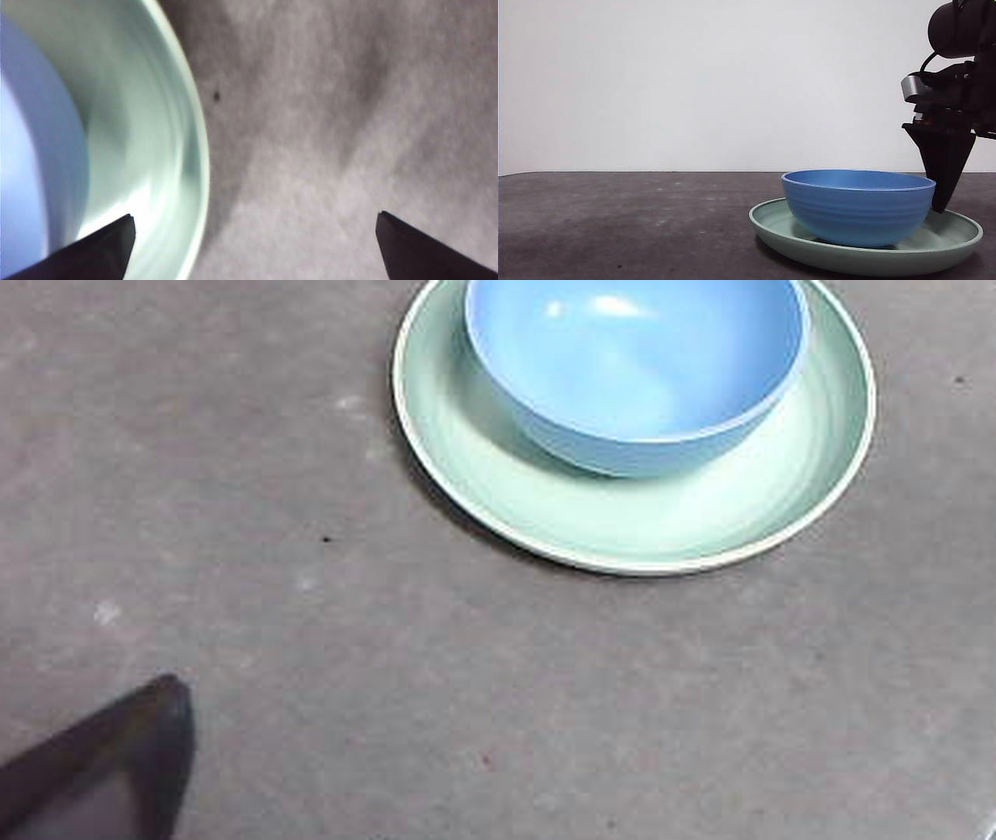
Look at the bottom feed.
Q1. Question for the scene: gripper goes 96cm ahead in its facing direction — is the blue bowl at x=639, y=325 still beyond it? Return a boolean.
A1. false

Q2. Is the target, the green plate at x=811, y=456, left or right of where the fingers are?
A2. Right, judging by the image.

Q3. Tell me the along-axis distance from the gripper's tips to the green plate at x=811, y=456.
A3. Around 34.7cm forward.

